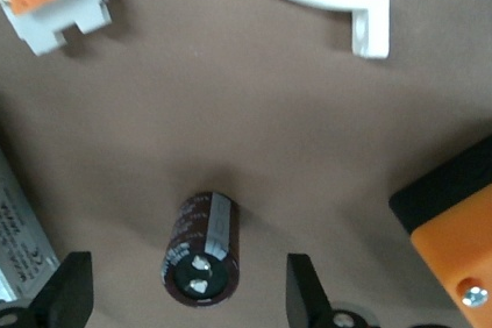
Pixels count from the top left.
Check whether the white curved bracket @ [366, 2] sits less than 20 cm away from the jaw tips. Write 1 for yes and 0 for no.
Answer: 1
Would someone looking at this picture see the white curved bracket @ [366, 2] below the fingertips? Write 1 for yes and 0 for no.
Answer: 0
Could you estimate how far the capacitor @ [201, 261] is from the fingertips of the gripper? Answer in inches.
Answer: 0.5 in
